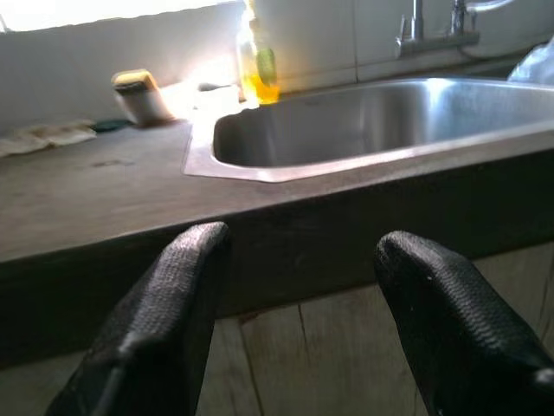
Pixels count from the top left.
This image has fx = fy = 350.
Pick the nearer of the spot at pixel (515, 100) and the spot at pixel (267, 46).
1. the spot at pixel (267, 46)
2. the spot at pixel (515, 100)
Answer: 2.
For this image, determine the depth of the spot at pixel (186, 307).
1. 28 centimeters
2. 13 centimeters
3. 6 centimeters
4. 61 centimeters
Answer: 3.
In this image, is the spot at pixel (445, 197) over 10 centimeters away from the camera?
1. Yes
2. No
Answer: 1.
